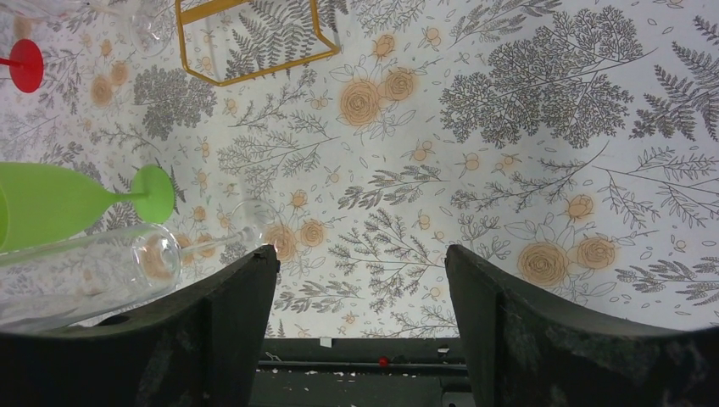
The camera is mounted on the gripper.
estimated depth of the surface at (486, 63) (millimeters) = 311
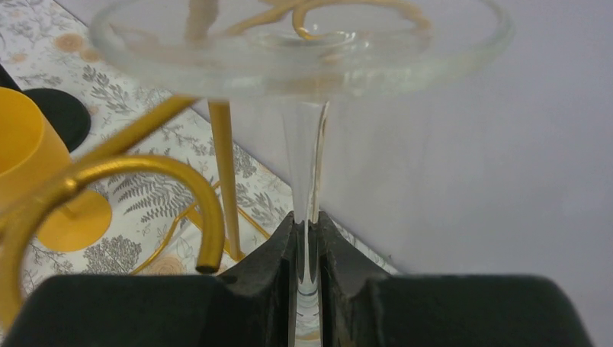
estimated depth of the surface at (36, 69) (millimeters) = 462
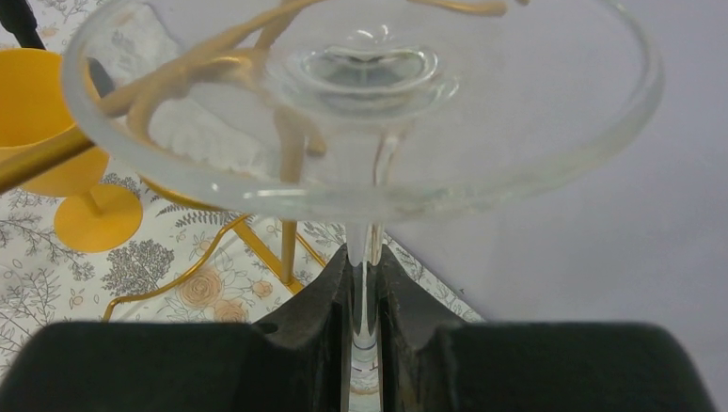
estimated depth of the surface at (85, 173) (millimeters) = 296
